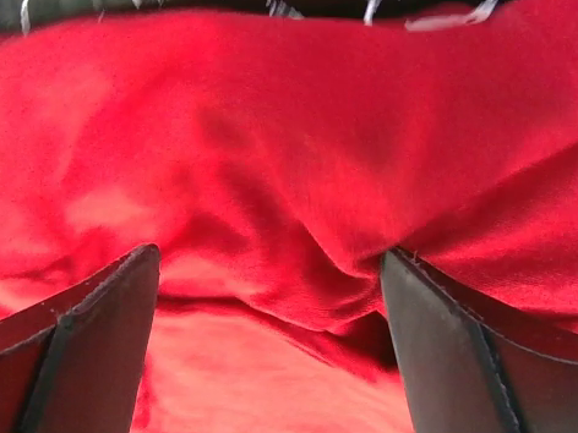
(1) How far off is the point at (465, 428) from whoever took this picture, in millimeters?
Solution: The point at (465, 428) sits about 88mm away.
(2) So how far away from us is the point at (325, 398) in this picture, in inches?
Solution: It's roughly 8.1in from the lens.
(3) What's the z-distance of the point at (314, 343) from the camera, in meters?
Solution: Close to 0.175m.
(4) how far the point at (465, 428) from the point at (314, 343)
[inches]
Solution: It comes to 3.6in.
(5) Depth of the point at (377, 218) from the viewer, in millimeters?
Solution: 130mm or so.
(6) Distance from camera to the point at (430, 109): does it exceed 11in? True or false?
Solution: False.
